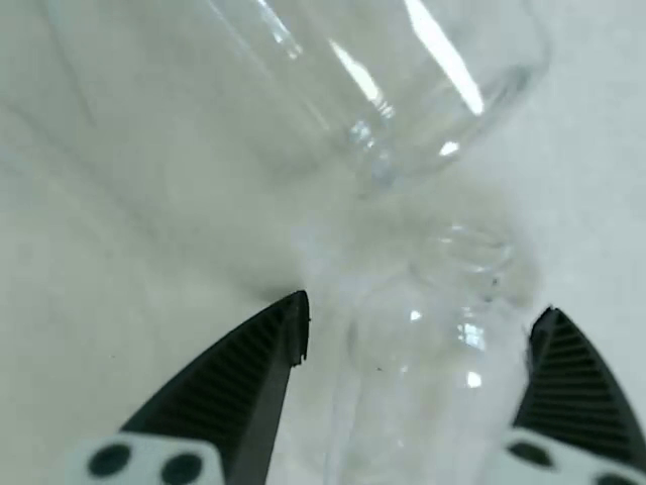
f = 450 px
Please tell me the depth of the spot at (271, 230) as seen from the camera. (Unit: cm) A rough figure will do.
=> About 11 cm.
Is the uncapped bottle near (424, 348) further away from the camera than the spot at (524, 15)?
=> Yes.
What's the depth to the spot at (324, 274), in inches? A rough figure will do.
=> About 5 in.
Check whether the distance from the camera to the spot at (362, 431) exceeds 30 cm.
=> No.
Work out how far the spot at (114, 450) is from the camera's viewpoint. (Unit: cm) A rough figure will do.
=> About 7 cm.
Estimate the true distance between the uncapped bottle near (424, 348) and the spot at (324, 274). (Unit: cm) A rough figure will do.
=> About 4 cm.
